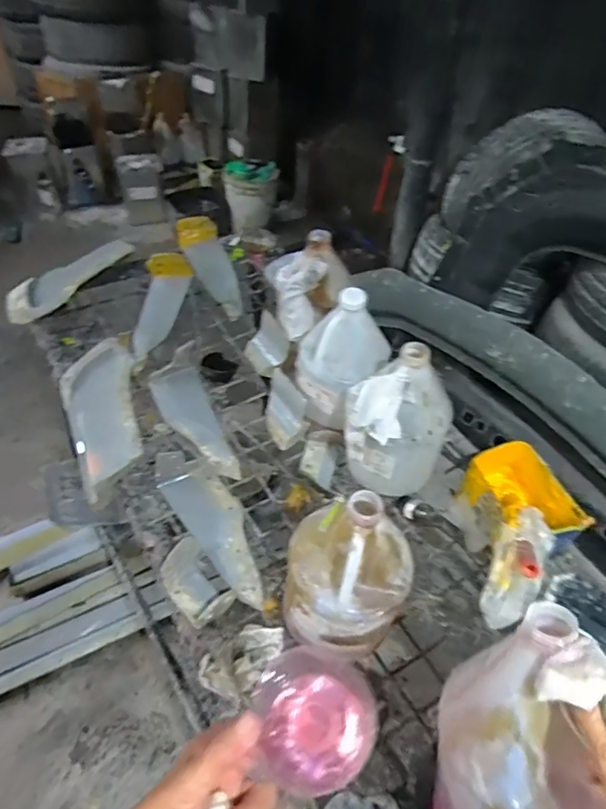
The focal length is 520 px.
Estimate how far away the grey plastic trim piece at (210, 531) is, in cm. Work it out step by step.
Opposite edges: (159, 457), (264, 599)
Actual size ≈ 28.8 cm
Apparent size = √((264 − 159)² + (599 − 457)²) = 177 px
Distance from the camera = focal length × actual size / apparent size = 520 × 28.8 / 177 = 84.6 cm
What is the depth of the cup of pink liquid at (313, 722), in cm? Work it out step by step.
Opposite edges: (305, 645), (305, 797)
Actual size ≈ 10.2 cm
Apparent size = 797 − 645 = 152 px
Distance from the camera = focal length × actual size / apparent size = 520 × 10.2 / 152 = 34.9 cm
